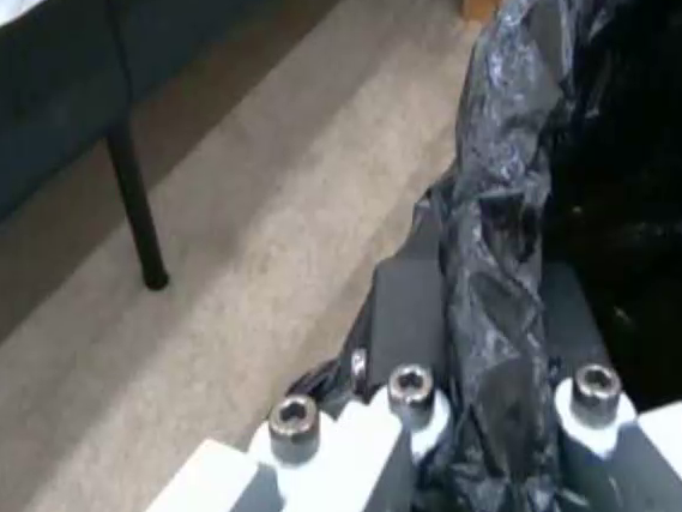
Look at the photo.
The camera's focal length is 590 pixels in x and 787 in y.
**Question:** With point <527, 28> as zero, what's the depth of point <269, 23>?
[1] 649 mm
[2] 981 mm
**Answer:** 2

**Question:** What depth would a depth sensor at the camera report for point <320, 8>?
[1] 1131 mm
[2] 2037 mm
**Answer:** 1

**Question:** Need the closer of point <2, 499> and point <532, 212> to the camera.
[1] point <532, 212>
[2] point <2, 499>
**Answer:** 1

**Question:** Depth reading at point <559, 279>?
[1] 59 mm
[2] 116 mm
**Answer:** 2

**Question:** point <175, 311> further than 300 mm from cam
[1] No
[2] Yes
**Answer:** 2

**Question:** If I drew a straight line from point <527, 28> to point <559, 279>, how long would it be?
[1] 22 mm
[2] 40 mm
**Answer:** 2

